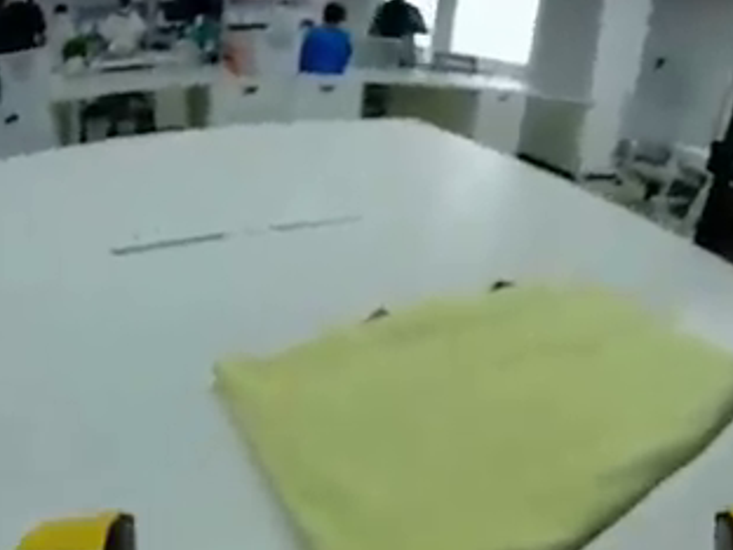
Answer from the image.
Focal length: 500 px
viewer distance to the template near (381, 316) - 39.0 centimeters
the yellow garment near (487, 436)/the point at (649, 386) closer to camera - The yellow garment near (487, 436)
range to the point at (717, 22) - 320.2 centimeters
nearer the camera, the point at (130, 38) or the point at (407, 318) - The point at (407, 318)
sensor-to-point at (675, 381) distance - 32.8 centimeters
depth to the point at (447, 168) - 83.2 centimeters
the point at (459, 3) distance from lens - 539.3 centimeters
